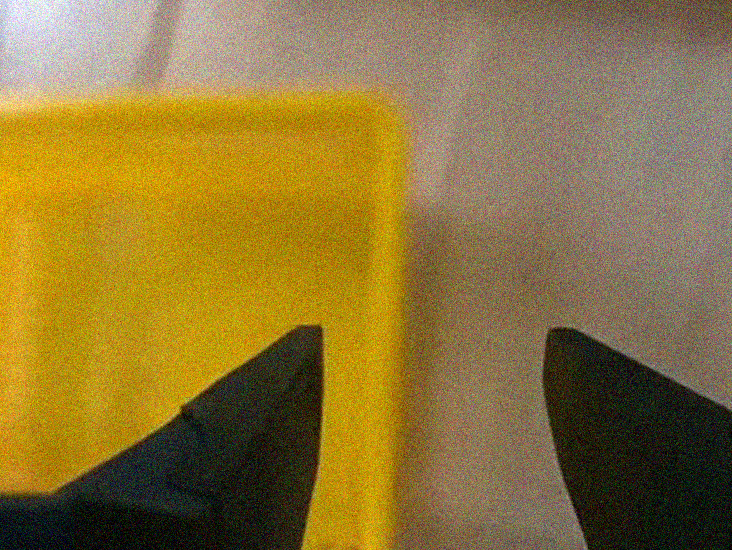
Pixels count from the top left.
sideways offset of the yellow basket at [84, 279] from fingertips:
Left: 99mm.
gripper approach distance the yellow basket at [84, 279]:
88mm.
